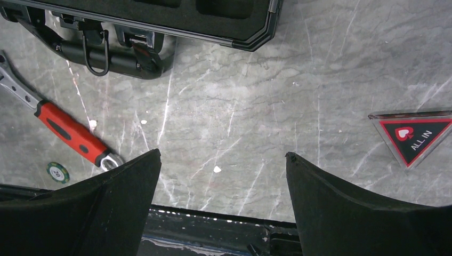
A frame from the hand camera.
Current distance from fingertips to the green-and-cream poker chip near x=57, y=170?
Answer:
about 34.8 cm
